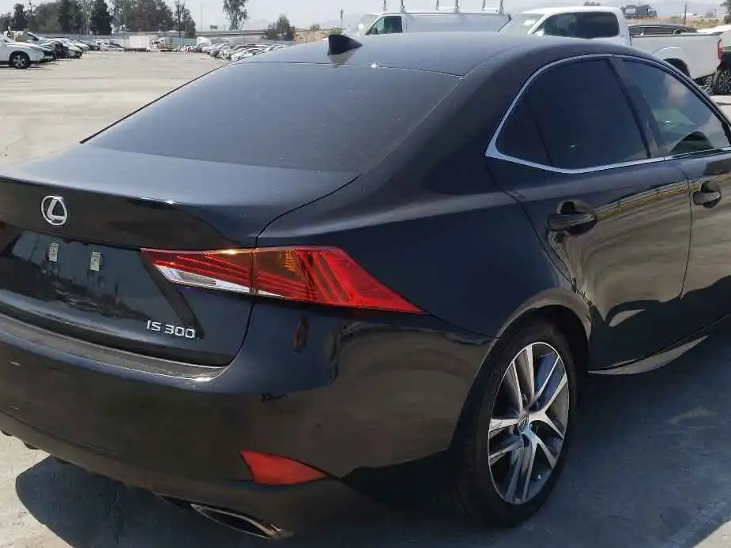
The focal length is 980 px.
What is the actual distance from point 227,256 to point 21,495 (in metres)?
1.61

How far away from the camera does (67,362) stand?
2.95 m

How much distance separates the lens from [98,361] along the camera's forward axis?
9.54 feet

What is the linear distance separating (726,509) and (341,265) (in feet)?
6.15

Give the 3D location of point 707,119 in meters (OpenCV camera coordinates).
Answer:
(1.72, -0.77, 4.89)

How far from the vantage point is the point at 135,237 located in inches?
112

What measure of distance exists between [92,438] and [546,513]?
5.45 ft

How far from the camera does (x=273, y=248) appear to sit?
2722mm

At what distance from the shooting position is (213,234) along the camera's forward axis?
2.74m

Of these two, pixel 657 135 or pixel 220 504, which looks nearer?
pixel 220 504

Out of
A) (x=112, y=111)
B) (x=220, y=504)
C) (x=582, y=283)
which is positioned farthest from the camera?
(x=112, y=111)

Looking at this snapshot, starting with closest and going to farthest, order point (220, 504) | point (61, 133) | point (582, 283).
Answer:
1. point (220, 504)
2. point (582, 283)
3. point (61, 133)

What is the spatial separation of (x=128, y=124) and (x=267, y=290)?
57.7 inches

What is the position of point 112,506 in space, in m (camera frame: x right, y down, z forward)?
(-0.93, 0.85, 3.64)

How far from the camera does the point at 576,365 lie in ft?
12.5

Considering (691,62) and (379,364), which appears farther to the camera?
(691,62)

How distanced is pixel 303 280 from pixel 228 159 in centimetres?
73

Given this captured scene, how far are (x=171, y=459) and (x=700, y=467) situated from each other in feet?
7.38

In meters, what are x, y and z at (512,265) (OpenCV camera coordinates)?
(0.49, -0.03, 3.24)

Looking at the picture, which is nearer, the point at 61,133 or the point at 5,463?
the point at 5,463

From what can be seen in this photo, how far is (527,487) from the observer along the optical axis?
11.5 ft

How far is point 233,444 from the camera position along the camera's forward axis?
8.92ft

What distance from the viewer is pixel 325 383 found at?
272cm
